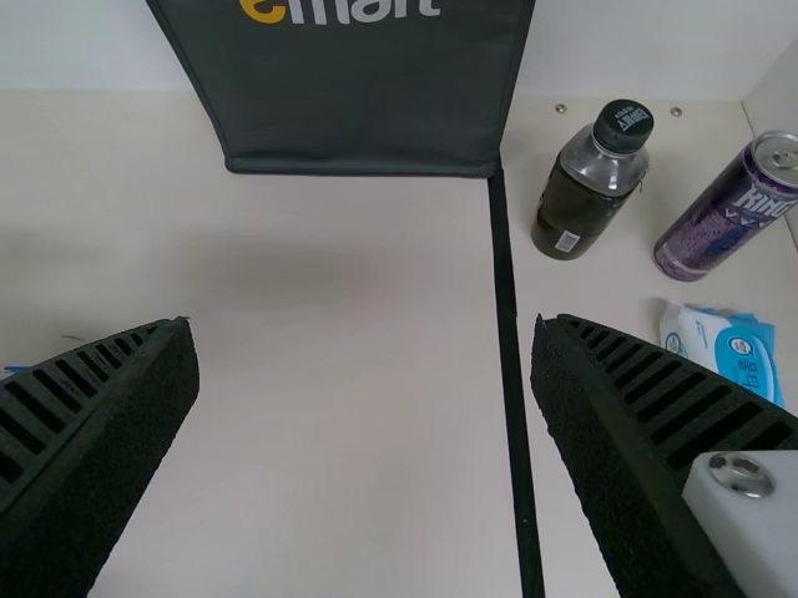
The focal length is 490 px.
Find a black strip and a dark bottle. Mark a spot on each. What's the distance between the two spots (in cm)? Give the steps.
Black strip: pixel (510, 338), depth ≈ 46.5 cm
Dark bottle: pixel (592, 187), depth ≈ 39.9 cm
Offset across the image ≈ 13.9 cm
Depth offset = 46.5 - 39.9 = 6.6 cm
Distance = sqrt(offset across the image^2 + depth offset^2) = sqrt(13.9^2 + 6.6^2) = 15.4 cm
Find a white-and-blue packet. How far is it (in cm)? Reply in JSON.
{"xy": [723, 350], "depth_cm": 40.3}
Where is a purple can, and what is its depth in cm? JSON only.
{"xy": [730, 212], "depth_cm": 39.8}
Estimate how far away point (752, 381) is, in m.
0.388
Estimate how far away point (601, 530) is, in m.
0.078
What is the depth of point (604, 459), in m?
0.077
